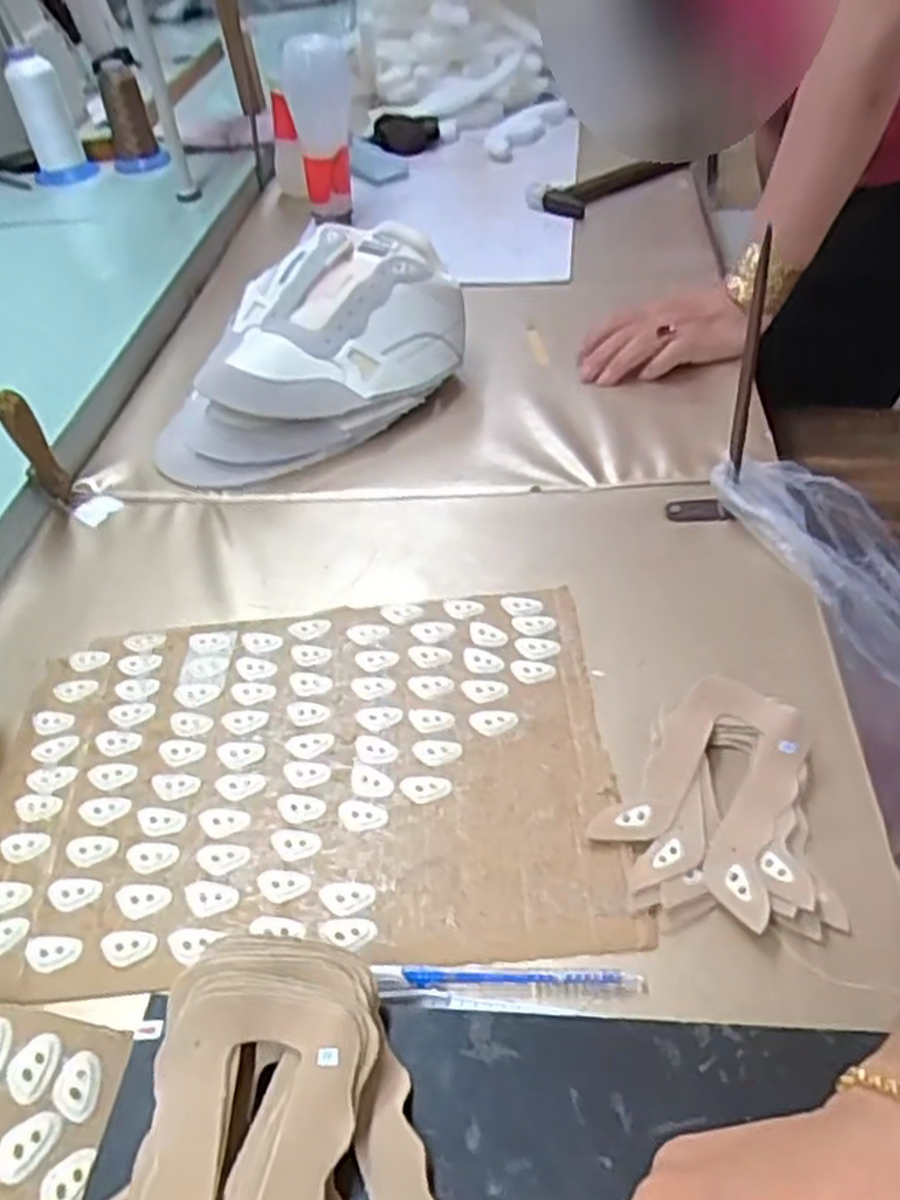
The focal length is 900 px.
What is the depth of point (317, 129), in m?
0.947
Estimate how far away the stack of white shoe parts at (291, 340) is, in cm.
70.7
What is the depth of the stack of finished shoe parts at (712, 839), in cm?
43.4
